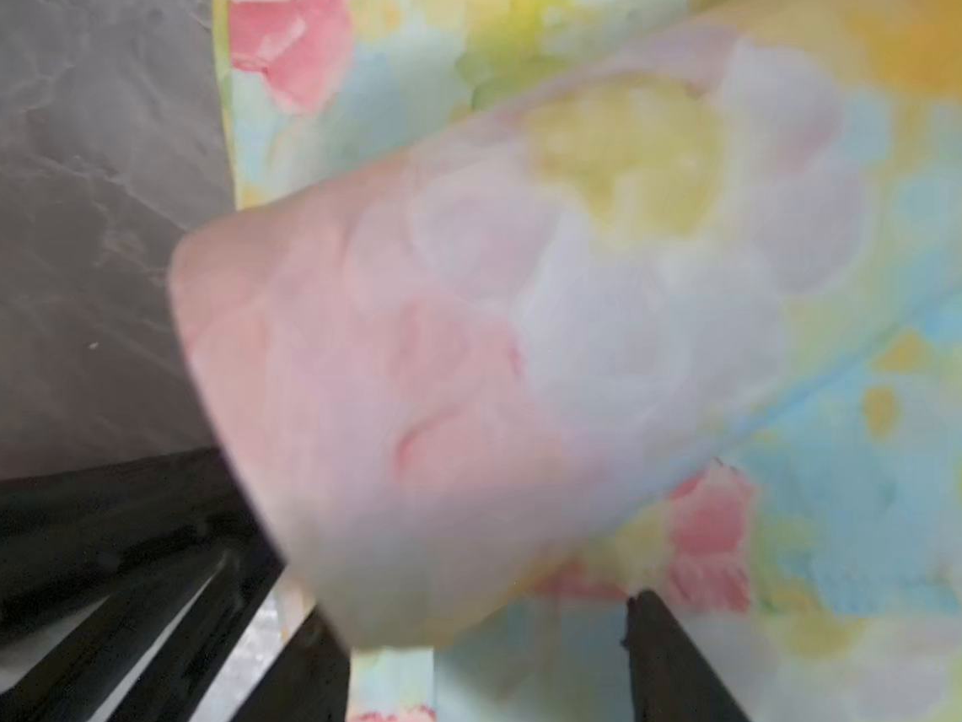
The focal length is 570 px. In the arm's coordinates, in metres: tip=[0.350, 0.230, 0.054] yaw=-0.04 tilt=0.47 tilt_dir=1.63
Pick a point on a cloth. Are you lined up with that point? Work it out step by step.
Cloth: at (926, 519)
Spot straight below the gripper: (490, 529)
Gap right in the image ≈ 0.073 m
Gap up in the image ≈ 0.016 m
Image right, in the arm's axes = (cos(yaw), sin(yaw)) = (cos(-0.04), sin(-0.04)) = (0.999, -0.040)
Image up, in the arm's axes = (-sin(yaw), cos(yaw)) = (0.040, 0.999)
Move = gap right × image right + gap up × image up = 0.073 × (0.999, -0.040) + 0.016 × (0.040, 0.999) = (0.074, 0.013) m
Target = tip + move = (0.350, 0.230) + (0.074, 0.013) = (0.424, 0.243) m
Length of the move = √(0.074² + 0.013²) = 0.075 m
Lined up (within 0.02 m)? 0.075 ≥ 0.02, so no
